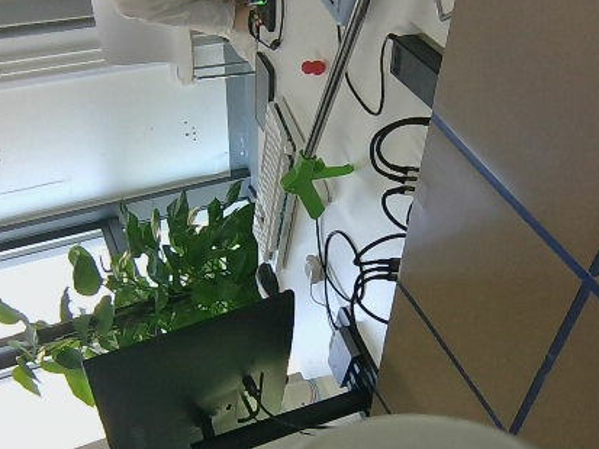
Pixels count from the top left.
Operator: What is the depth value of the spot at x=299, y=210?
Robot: About 52.6 inches.
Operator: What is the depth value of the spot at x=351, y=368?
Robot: About 46.7 inches.
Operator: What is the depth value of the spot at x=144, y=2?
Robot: About 57.2 inches.
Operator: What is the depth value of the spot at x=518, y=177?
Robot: About 21.9 inches.
